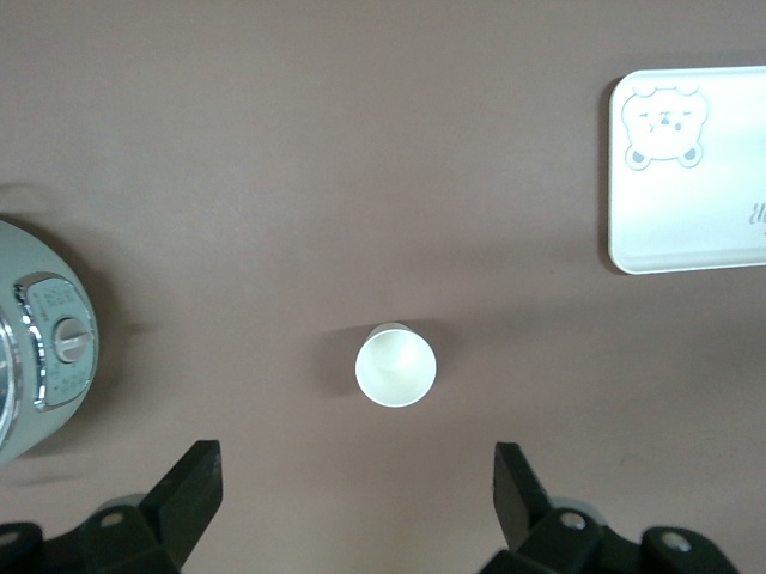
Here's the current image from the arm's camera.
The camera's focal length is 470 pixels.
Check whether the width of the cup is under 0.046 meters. No.
